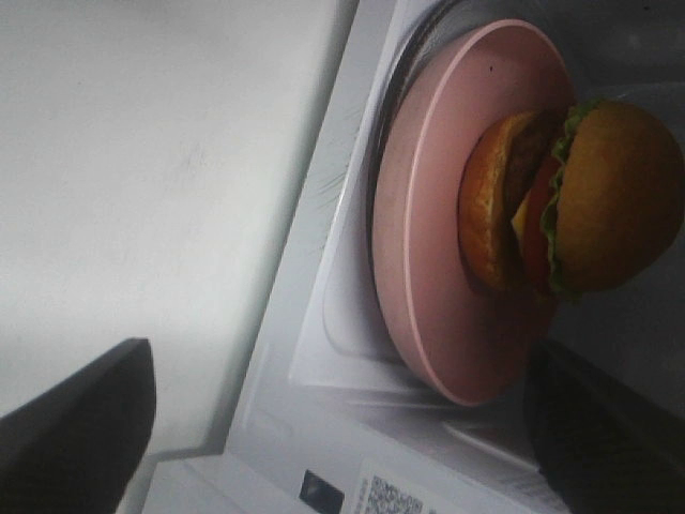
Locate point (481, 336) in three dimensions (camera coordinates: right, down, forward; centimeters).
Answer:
(8.5, 6.2, 32.9)

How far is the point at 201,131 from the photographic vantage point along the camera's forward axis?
24.3 centimetres

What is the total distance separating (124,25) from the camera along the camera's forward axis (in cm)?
21.2

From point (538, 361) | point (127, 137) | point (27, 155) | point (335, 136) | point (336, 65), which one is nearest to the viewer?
point (538, 361)

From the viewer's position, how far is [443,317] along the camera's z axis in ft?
1.016

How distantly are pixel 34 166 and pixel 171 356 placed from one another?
0.331ft

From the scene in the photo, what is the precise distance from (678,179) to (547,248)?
68mm

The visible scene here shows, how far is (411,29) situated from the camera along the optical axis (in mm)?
263

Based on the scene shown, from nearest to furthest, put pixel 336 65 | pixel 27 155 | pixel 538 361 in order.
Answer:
pixel 538 361, pixel 27 155, pixel 336 65

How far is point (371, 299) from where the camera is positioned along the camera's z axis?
0.277 m

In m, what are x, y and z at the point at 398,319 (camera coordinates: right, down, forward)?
(0.025, 0.037, 0.239)

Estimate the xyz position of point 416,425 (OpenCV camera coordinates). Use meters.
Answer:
(0.034, 0.086, 0.242)

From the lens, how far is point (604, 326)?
427 millimetres

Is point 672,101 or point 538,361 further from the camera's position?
point 672,101

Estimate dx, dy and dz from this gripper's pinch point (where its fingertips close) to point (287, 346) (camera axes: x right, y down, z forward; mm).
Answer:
(-22, 13, 95)

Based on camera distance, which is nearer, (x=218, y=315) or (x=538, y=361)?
(x=538, y=361)

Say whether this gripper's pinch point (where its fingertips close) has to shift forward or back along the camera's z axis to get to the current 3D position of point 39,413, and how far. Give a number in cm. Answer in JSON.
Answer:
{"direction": "back", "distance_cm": 3.8}

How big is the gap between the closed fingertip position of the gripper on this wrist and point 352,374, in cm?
16.0

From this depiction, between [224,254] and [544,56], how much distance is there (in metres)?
0.219

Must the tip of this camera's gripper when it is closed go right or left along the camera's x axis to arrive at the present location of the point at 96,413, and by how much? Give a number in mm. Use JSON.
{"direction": "left", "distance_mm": 42}

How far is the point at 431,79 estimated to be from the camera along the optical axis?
0.235 m

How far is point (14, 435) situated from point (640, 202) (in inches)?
10.24

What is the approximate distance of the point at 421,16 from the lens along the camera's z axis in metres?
0.266

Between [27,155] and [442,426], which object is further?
[442,426]

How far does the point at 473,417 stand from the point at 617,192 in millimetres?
147

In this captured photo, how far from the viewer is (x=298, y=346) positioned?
21.3cm

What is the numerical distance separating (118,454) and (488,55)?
278mm
